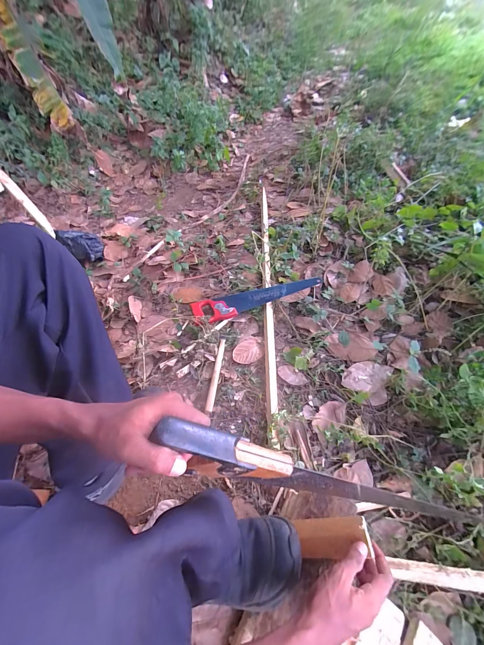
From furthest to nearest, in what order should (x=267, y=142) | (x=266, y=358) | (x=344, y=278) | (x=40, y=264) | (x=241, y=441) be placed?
(x=267, y=142) → (x=344, y=278) → (x=266, y=358) → (x=40, y=264) → (x=241, y=441)

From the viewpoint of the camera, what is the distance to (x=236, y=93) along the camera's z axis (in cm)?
214.7

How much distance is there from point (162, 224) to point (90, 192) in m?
0.419

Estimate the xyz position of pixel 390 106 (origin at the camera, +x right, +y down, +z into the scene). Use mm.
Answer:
(911, -1331, 1643)

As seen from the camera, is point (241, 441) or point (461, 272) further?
point (461, 272)

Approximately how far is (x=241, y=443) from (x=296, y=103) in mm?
2546

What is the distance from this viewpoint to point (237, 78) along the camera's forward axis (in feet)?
7.186

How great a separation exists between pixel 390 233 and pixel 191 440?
36.46 inches

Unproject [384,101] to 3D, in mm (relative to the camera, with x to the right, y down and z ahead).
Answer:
(878, -1360, 1641)

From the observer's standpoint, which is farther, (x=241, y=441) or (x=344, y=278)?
(x=344, y=278)

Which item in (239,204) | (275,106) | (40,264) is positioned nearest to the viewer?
(40,264)

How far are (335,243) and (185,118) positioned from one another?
118.9cm

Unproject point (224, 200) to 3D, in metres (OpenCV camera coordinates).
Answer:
(-0.082, -0.586, 1.285)

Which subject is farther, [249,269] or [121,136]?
[121,136]

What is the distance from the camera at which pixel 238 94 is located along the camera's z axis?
2.140 metres

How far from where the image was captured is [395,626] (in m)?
0.421

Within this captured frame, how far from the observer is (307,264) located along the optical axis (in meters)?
0.961

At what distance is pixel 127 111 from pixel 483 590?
2334mm

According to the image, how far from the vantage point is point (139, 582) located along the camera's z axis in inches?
5.47

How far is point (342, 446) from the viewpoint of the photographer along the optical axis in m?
0.583

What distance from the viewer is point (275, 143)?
1709 mm

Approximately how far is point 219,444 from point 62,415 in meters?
0.164

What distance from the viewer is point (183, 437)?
24.4 centimetres
